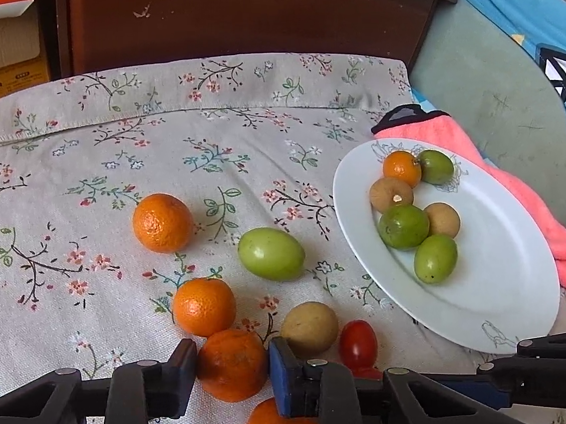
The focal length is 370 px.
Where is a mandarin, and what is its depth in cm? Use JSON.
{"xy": [233, 364], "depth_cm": 14.1}
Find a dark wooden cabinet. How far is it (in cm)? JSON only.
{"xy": [235, 2], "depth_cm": 28.9}
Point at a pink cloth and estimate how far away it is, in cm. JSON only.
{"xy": [556, 232], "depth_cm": 25.8}
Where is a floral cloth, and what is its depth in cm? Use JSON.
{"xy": [35, 192], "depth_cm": 22.2}
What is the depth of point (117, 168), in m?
0.246
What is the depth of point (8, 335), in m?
0.161
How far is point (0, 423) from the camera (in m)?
0.063
